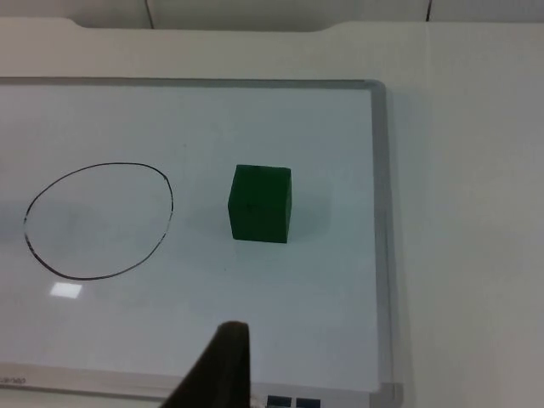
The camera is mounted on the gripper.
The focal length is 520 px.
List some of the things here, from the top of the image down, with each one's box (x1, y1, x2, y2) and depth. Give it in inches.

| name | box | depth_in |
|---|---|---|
| whiteboard | [0, 82, 380, 394] | 18.7 |
| green cube | [228, 165, 292, 243] | 17.1 |

